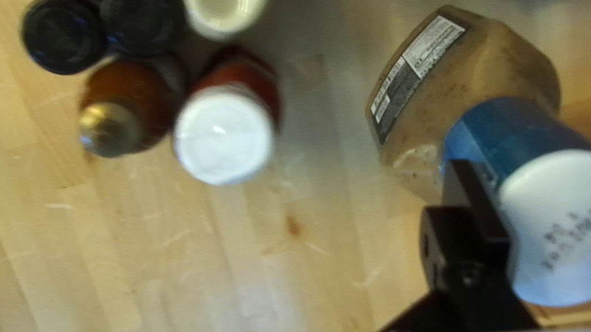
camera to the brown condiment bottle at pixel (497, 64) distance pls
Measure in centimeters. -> Approx. 21.2cm
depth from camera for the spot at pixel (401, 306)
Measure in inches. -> Approx. 21.1in
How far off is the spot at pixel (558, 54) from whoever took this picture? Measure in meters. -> Approx. 0.476m
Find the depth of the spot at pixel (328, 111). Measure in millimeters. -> Approx. 477mm
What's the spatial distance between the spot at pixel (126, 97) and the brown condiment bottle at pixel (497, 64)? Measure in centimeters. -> Approx. 20.4cm
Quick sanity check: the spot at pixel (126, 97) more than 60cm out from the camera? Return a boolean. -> False
